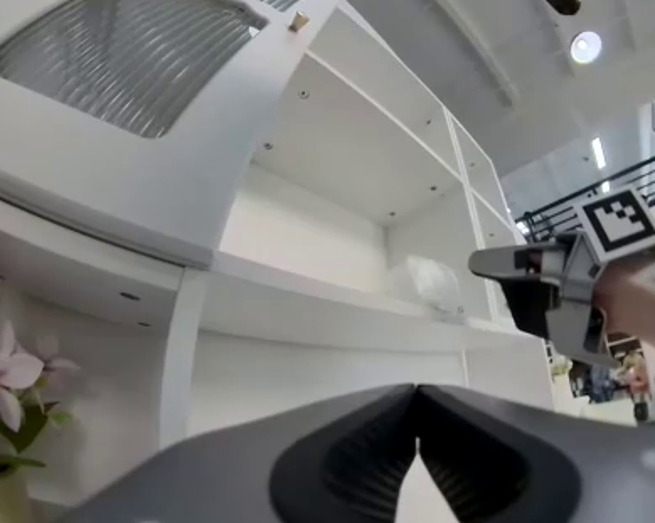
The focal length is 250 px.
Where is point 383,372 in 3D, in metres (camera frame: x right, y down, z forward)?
(0.104, 0.230, 0.490)

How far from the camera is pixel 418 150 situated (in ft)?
1.389

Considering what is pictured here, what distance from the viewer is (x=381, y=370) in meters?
0.491

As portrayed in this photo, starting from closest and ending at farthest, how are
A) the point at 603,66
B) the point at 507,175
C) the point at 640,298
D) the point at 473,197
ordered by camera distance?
the point at 640,298
the point at 473,197
the point at 603,66
the point at 507,175

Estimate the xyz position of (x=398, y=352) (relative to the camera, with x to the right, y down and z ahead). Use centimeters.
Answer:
(14.8, 20.4, 52.9)

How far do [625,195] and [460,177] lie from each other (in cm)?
38.4

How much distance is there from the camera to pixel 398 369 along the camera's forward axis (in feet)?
1.684

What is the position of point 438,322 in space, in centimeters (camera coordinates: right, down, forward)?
(12.4, 7.1, 26.6)

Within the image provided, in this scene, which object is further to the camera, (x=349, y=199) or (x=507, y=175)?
(x=507, y=175)

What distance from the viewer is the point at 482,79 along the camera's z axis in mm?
3398

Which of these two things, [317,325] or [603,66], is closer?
[317,325]

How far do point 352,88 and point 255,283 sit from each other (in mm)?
324

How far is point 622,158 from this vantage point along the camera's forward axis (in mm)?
3059

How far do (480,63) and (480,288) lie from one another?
16.613 feet

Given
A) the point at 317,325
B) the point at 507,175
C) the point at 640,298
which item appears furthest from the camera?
the point at 507,175

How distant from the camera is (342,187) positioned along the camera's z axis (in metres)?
0.540

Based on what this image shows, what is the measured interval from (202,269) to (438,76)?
17.100 feet

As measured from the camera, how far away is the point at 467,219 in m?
0.445

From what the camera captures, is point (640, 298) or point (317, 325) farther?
point (317, 325)

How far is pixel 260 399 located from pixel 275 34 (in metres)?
0.479

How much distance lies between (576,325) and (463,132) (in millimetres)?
721

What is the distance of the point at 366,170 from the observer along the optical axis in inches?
19.17

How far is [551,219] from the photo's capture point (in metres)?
3.318
